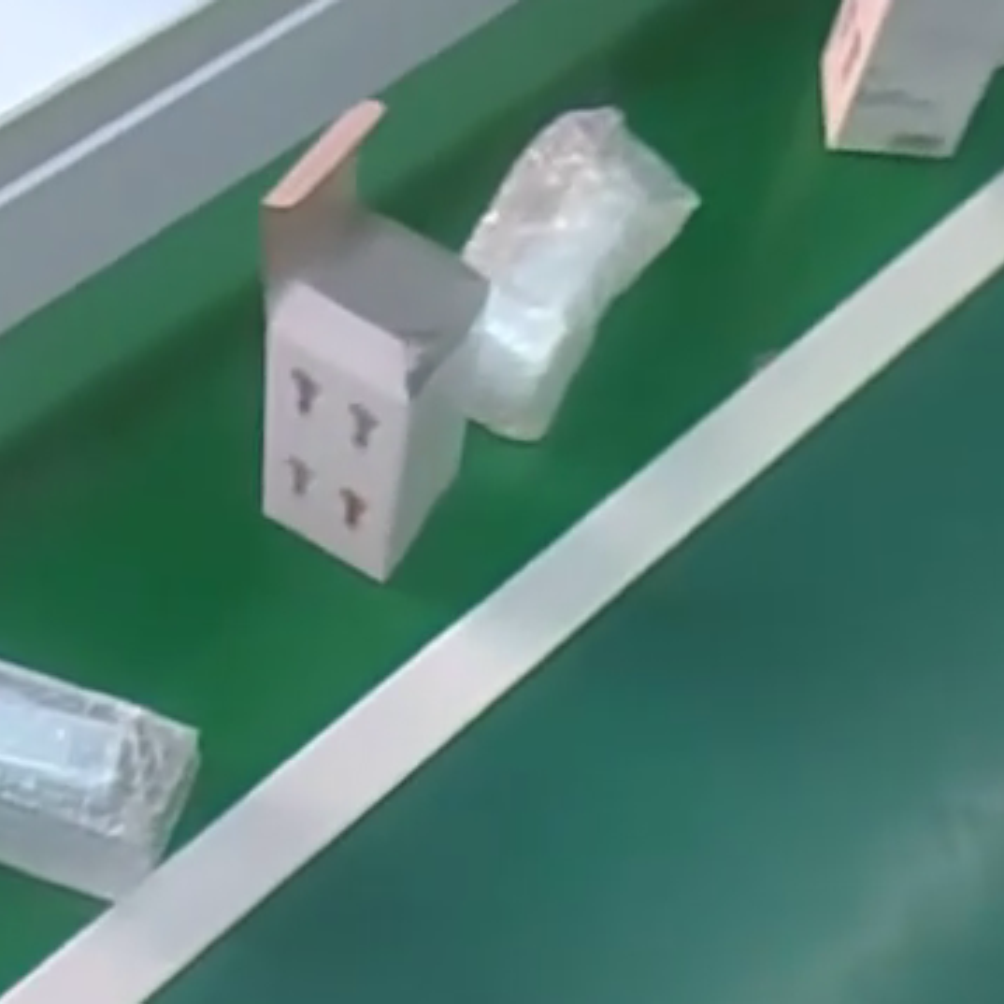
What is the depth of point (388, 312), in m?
0.673
